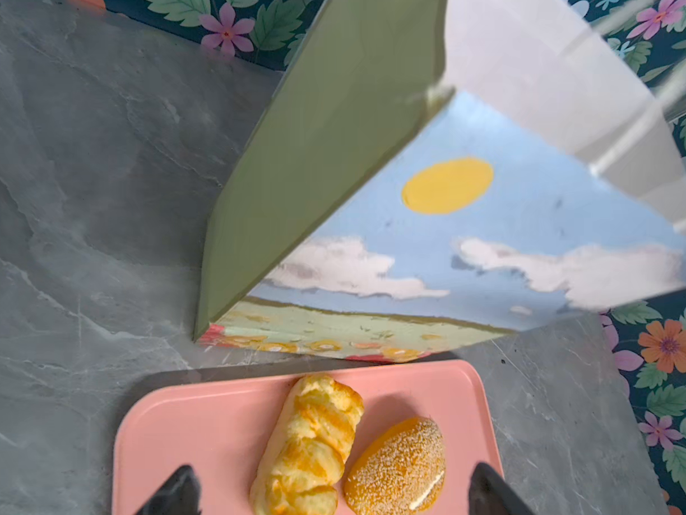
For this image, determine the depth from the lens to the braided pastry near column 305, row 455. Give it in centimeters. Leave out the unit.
26.7
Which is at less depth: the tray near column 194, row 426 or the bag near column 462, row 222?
bag
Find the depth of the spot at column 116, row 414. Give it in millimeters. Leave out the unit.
254
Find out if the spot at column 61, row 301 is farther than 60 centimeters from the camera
No
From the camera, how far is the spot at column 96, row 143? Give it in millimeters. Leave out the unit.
310
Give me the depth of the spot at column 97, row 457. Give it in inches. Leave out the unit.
9.5
